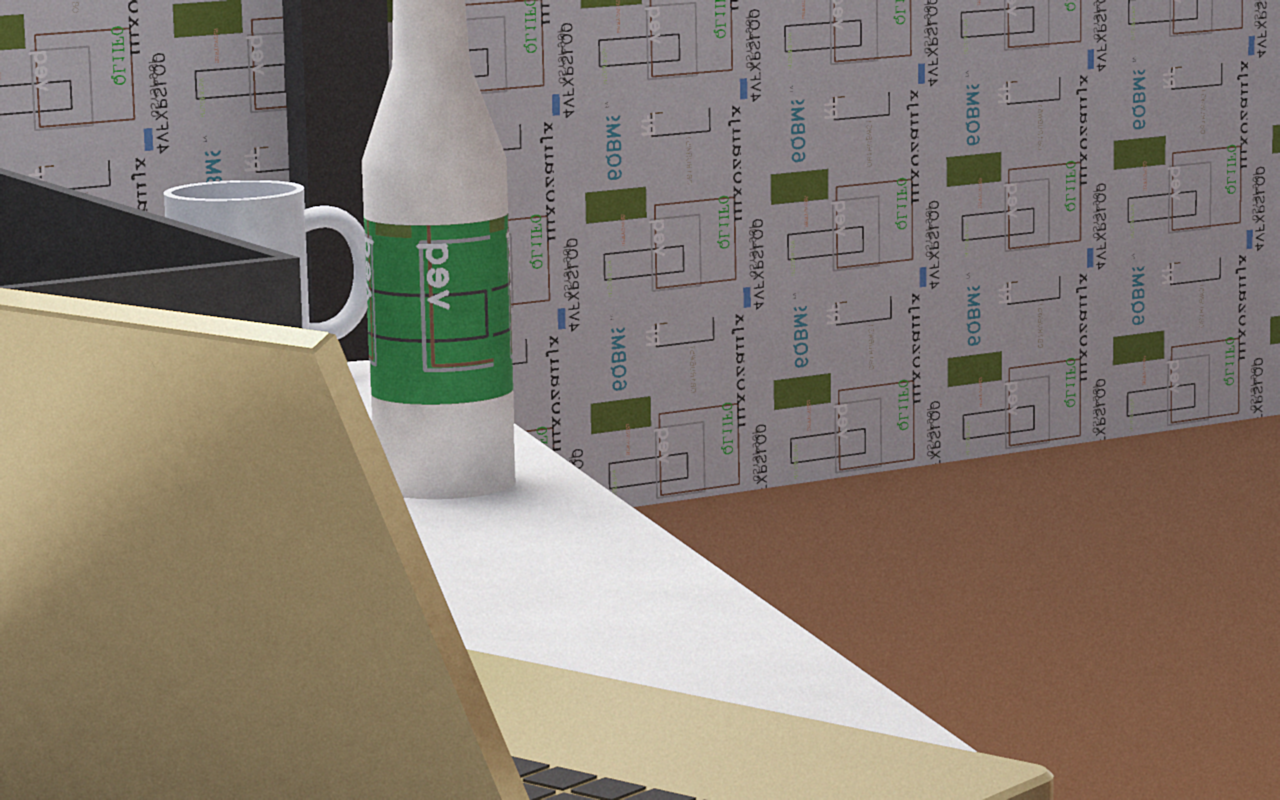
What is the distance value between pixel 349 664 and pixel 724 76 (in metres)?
4.511

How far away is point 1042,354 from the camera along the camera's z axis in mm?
5756

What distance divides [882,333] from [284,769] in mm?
4654

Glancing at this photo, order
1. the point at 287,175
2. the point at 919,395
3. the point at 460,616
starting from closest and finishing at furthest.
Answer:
the point at 460,616
the point at 287,175
the point at 919,395

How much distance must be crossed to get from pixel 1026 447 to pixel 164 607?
485.6cm

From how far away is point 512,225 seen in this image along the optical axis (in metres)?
5.279

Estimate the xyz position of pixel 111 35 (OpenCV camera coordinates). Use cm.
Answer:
(-69.6, -48.0, 494.7)

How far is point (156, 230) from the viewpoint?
1531mm

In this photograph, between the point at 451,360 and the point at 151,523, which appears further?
the point at 451,360

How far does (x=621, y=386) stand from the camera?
5406 millimetres

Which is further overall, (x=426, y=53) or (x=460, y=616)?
(x=426, y=53)

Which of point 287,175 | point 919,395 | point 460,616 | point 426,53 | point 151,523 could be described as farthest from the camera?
point 919,395

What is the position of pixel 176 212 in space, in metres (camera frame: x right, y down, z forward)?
(-0.219, -0.088, 1.770)

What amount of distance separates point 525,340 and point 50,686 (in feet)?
14.083

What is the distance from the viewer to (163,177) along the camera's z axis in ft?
16.451

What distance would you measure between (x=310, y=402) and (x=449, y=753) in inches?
4.24

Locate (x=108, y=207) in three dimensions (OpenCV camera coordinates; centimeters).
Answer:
(-22.3, -8.1, 157.4)

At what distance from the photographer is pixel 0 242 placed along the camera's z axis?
1.694 m

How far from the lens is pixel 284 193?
1.811m

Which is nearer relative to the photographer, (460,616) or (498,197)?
(460,616)

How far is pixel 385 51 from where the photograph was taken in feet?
16.346

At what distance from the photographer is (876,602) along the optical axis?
4.871 metres

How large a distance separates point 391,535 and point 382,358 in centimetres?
67.5
